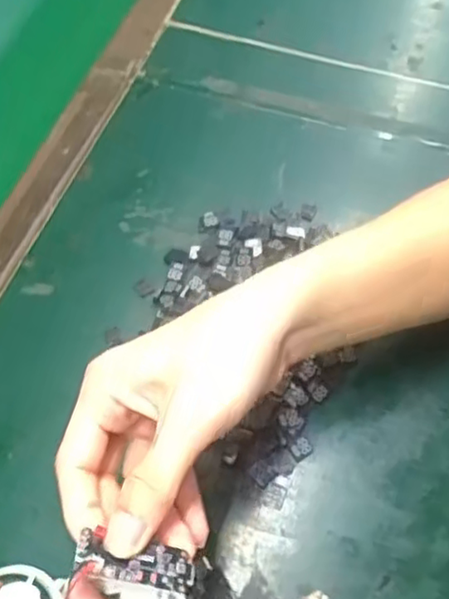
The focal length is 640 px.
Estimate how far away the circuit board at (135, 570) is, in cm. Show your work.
Edges: (75, 551), (194, 570)
Actual size ~ 4.9 cm
Apparent size = sqrt((194 - 75)**2 + (570 - 551)**2) = 121 px
Distance = focal length * actual size / apparent size = 640 * 4.9 / 121 = 25.9 cm
